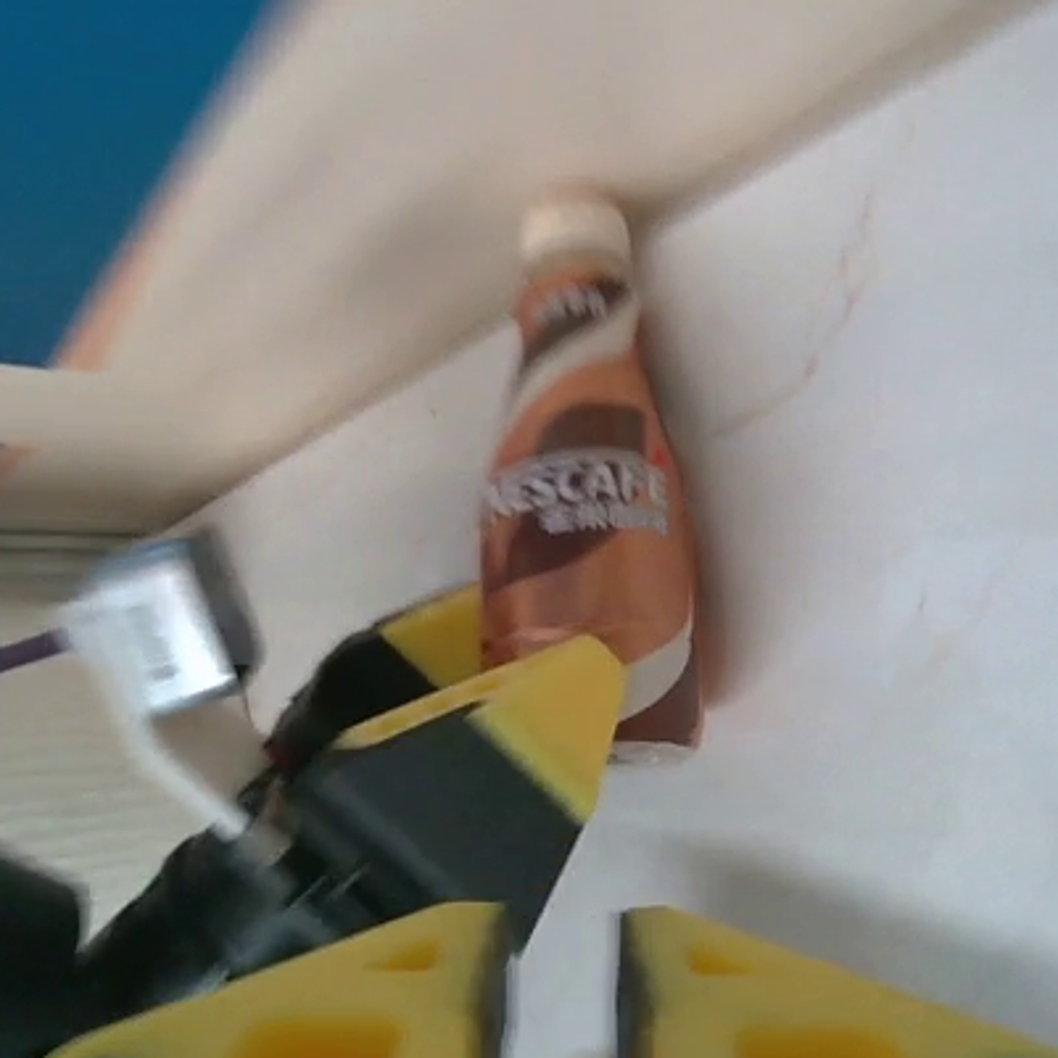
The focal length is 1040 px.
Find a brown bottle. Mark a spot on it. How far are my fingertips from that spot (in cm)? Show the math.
Where the fingertips would meet: at (563, 951), depth ≈ 9.4 cm
Brown bottle: at (587, 515), depth ≈ 26.2 cm
Forward = object depth - fingertip depth = 26.2 - 9.4 = 16.8 cm
Right of the fingertips ≈ 0.8 cm
Down from the fingertips ≈ -5.0 cm
Distance = √(forward² + right² + down²) = √(16.8² + 0.8² + (-5.0)²) = 17.5 cm
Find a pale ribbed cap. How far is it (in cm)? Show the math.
Location: (563, 222)
Edge pixels: (522, 226), (623, 223)
Size in the image = √((623 - 522)² + (226 - 223)²) = 101 px
Physical size ≈ 3.1 cm
Depth = focal length × physical size / size in the image = 1040 × 3.1 / 101 = 31.9 cm
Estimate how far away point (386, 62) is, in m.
0.237
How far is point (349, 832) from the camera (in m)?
0.222
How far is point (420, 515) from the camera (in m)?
0.427
